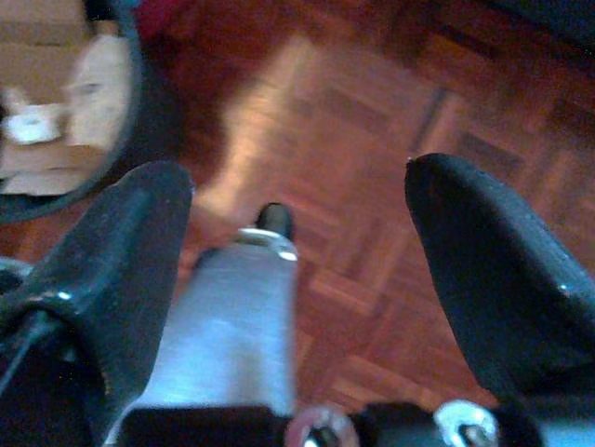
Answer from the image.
If you measured from the camera, would the parquet floor seen at (x=373, y=120) or pixel (x=145, y=252) be closer?

Pixel (x=145, y=252).

depth from camera for pixel (x=434, y=208)

8.6 centimetres.

Report the point-to-point distance between pixel (x=145, y=252) and the parquet floor seen at (x=373, y=120).

63.1 centimetres.

Any idea how far pixel (x=433, y=353) is from pixel (x=434, y=208)?

68.8 centimetres.

